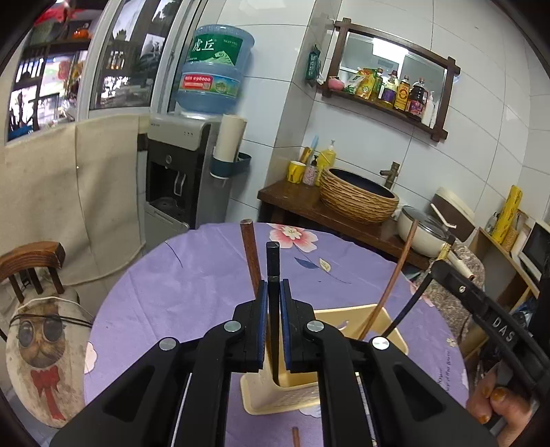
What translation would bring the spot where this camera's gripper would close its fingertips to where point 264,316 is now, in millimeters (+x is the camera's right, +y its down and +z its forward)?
(-4, 3, -42)

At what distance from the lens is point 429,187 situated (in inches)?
37.93

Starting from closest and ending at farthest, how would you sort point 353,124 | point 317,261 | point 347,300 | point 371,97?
point 347,300, point 317,261, point 371,97, point 353,124

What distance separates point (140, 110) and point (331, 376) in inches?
40.42

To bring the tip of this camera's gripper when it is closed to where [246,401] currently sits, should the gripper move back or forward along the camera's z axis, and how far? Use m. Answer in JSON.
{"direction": "forward", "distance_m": 0.071}

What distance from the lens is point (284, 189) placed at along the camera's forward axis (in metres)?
0.969

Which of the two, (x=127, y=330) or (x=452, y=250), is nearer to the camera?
(x=127, y=330)

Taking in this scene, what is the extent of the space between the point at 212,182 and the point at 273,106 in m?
0.410

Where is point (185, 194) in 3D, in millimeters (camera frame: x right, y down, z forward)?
(-358, -148, 783)

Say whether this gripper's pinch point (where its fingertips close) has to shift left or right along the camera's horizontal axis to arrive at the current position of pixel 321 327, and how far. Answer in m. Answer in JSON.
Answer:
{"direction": "right", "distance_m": 0.019}

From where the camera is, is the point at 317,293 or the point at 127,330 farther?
the point at 317,293

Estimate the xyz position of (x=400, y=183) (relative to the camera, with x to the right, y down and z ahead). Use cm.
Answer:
(72.4, -27.7, 103.1)

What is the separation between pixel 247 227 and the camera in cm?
12.4

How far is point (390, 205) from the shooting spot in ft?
2.522

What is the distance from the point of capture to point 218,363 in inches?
2.25

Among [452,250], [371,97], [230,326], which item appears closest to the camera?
[230,326]

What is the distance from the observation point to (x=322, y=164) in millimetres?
1093

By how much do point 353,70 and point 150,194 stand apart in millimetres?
1259

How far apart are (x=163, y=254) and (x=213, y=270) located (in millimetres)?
114

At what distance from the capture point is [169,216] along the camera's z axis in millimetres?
840

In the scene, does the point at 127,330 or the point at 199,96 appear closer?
the point at 127,330

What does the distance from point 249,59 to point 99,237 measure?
101.7 centimetres

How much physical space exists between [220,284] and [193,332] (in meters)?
0.113

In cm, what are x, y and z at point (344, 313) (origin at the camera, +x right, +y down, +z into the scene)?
(7.1, 8.4, 19.6)

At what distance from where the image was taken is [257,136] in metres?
0.852

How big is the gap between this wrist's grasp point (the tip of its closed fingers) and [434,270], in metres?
0.138

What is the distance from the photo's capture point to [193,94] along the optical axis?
2.065 feet
